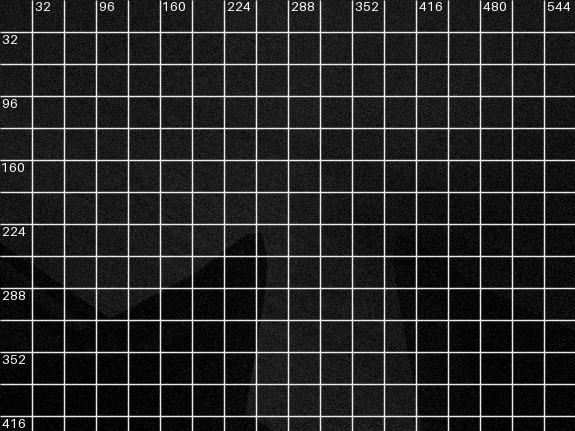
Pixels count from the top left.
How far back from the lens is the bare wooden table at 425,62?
~131 mm
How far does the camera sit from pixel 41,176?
~289 mm
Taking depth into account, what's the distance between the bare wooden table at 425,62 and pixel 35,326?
~316 mm
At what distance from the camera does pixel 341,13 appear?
~144 mm
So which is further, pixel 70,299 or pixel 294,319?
pixel 70,299
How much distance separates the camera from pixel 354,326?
~171 mm
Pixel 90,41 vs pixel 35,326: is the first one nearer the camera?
yes
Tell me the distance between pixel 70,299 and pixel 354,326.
~210 mm
